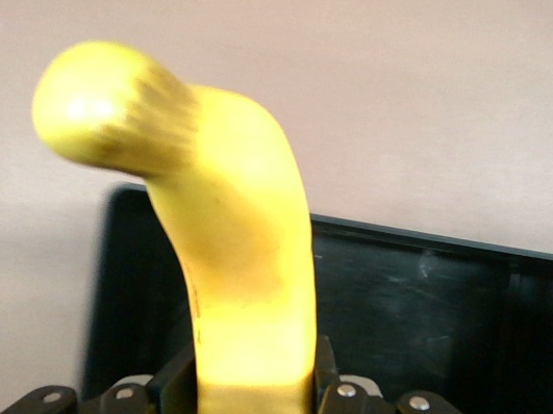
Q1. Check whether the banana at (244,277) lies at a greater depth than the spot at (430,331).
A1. No

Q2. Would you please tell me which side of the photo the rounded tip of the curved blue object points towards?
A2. Left, but the object is yellow.

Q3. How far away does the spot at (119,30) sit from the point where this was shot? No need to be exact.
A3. Close to 35 cm.

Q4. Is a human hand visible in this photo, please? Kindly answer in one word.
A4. No

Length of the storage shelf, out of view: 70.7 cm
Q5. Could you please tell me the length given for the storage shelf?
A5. 70.7 cm

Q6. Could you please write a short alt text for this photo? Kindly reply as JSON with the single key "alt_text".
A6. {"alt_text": "A curved yellow object between dark gripper fingers, with a black tray-like item on a pale surface behind it"}

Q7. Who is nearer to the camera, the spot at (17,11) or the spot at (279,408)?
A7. The spot at (279,408) is the nearer one.

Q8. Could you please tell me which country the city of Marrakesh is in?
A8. Morocco

